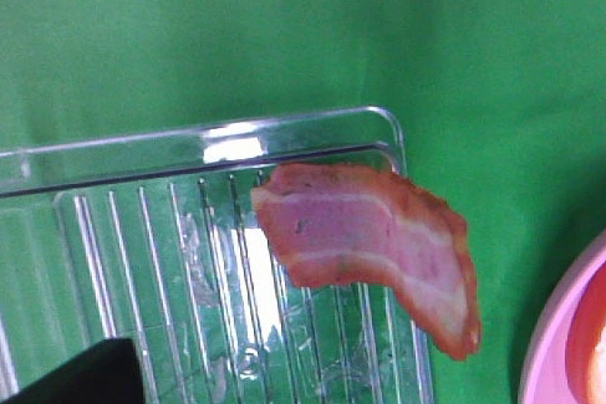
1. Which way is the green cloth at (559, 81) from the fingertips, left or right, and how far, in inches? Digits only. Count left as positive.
-2.7
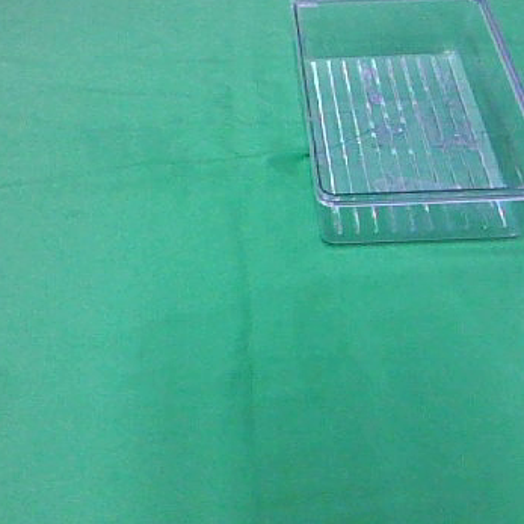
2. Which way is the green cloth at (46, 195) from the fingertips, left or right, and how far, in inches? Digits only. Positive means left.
+4.8
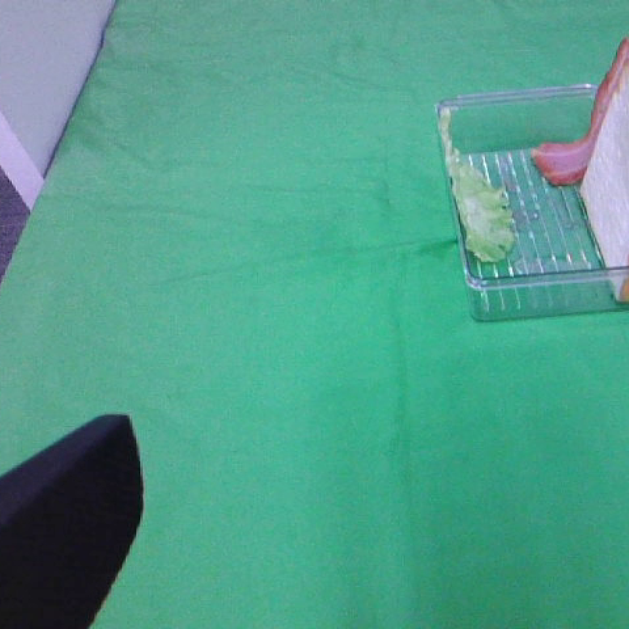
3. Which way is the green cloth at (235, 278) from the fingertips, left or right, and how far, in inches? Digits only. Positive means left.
+4.5
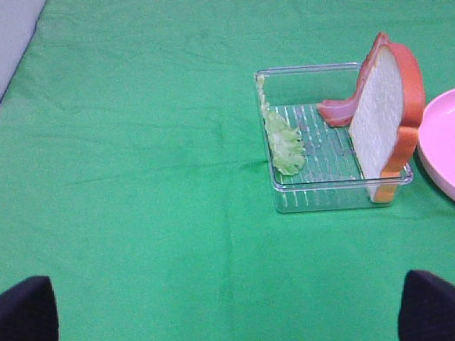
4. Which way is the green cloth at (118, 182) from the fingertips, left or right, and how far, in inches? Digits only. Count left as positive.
+4.6
